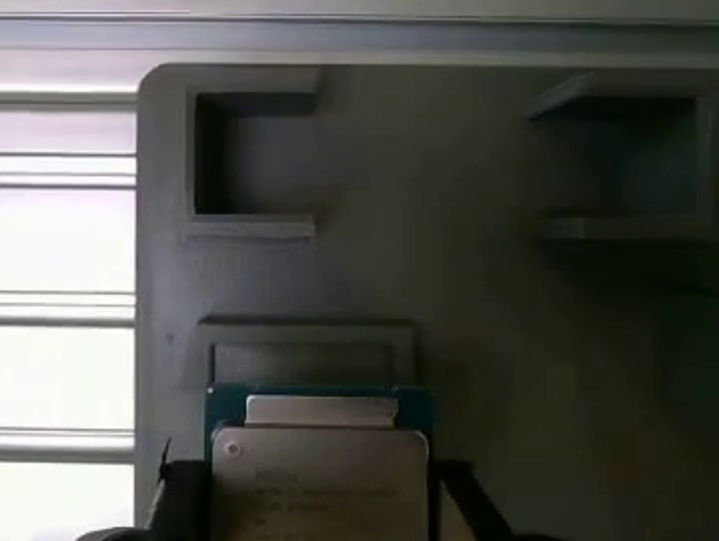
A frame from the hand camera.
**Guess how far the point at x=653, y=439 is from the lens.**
234 millimeters

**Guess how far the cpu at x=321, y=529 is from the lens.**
155 millimeters

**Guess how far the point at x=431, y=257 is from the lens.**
223 millimeters

